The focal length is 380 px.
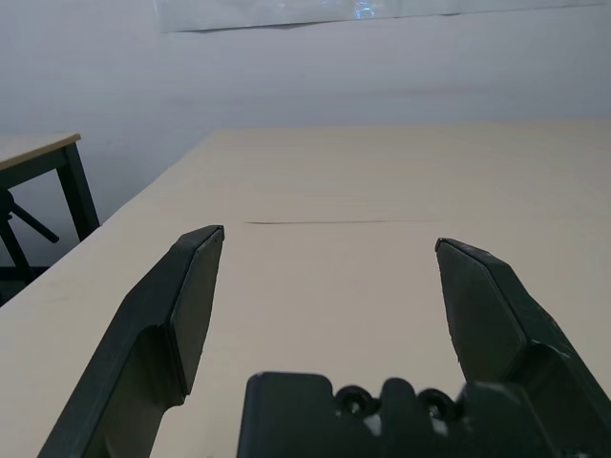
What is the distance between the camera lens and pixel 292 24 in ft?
3.383

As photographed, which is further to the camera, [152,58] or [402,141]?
[152,58]

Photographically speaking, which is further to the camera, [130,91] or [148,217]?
[130,91]

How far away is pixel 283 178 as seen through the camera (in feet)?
1.903

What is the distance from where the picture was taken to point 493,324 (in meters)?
0.089

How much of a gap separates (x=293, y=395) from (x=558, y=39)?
117.9 centimetres

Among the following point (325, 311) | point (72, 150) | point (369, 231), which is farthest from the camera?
point (72, 150)

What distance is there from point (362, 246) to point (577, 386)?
29.8cm

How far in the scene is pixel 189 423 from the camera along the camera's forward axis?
20.5cm

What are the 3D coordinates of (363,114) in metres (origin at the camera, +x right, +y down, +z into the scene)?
(0.163, -0.337, 1.082)

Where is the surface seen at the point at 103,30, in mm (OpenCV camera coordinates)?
(-625, -624, 1151)

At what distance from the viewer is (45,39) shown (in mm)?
1195

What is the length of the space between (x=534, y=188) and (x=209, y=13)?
0.995 m

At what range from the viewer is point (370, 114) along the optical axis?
42.35 inches

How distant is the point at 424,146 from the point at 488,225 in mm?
327

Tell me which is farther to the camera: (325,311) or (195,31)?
(195,31)

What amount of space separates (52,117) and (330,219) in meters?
1.346

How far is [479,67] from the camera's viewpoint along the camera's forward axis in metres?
0.972

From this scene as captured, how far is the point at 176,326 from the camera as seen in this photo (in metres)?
0.079

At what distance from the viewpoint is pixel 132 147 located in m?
1.336

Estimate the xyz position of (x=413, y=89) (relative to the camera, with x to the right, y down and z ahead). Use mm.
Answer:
(293, -390, 1024)

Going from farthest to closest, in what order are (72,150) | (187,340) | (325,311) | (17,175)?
1. (72,150)
2. (17,175)
3. (325,311)
4. (187,340)
